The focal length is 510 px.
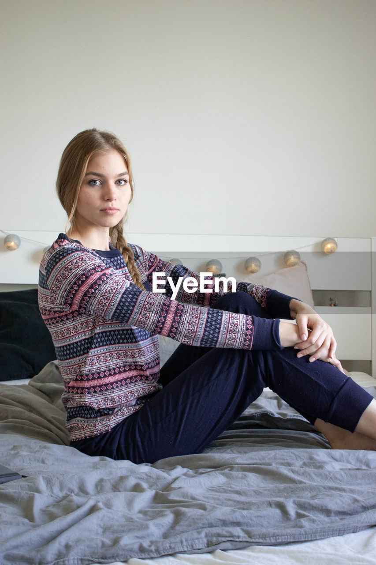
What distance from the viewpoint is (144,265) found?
1.48 meters

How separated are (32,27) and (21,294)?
4.13 feet

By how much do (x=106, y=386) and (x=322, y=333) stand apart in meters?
0.48

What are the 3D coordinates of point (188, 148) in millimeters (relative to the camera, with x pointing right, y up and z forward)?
(4, 650, 2471)

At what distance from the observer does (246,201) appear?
251 cm

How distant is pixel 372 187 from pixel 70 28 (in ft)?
5.41

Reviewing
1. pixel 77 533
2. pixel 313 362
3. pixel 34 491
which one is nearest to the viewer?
pixel 77 533

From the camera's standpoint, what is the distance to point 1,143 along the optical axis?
7.73 ft

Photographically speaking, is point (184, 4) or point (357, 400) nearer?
point (357, 400)

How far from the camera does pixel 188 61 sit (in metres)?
2.46

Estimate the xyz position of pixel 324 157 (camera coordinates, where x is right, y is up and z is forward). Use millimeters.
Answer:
(678, 620, 2521)

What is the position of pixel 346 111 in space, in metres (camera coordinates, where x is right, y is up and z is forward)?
(0.79, 0.85, 2.52)

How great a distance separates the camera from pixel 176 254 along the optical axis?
2424 mm

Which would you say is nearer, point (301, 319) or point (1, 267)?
point (301, 319)

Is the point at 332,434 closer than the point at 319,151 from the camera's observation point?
Yes

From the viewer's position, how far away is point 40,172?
7.82 feet

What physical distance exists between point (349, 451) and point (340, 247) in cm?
157

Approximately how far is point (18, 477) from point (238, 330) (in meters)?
0.52

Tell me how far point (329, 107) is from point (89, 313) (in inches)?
76.2

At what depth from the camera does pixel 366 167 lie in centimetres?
253

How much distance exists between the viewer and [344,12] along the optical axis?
2479 millimetres

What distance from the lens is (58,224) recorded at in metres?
2.41

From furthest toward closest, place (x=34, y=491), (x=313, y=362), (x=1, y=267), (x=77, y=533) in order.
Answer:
(x=1, y=267) → (x=313, y=362) → (x=34, y=491) → (x=77, y=533)
